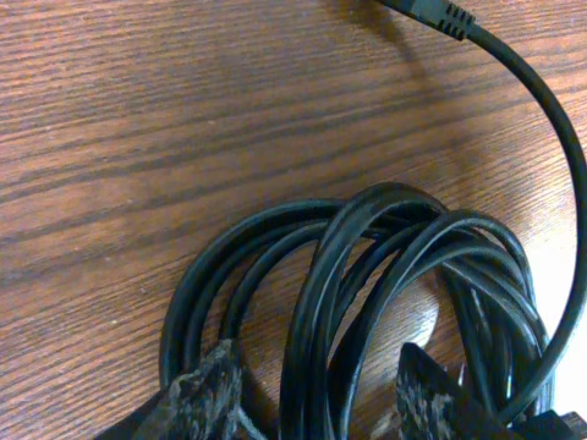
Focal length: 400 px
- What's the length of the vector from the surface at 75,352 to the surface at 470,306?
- 5 inches.
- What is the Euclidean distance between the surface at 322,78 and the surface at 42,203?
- 4 inches.
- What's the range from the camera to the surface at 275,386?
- 5 inches.
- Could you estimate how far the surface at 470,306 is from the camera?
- 6 inches.
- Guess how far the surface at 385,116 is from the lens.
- 6 inches.
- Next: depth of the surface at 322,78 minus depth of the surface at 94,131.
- 1 inch.
